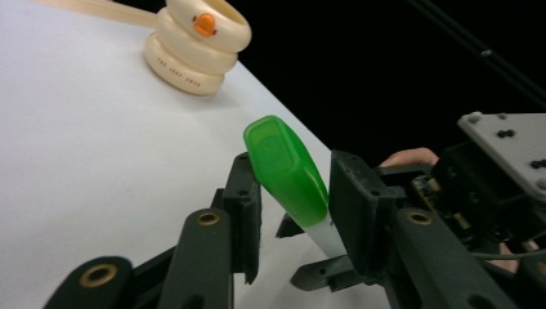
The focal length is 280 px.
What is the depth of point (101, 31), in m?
0.320
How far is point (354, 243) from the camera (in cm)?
8.4
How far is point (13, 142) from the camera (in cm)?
17.3
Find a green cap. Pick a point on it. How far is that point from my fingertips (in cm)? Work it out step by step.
Where the fingertips would meet: pixel (296, 173), depth ≈ 11.4 cm
Green cap: pixel (283, 160), depth ≈ 9.4 cm
Forward = object depth − fingertip depth = 9.4 − 11.4 = -2.0 cm
Right of the fingertips ≈ -0.6 cm
Down from the fingertips ≈ -0.6 cm
Total distance = √(forward² + right² + down²) = √((-2.0)² + (-0.6)² + (-0.6)²) = 2.2 cm
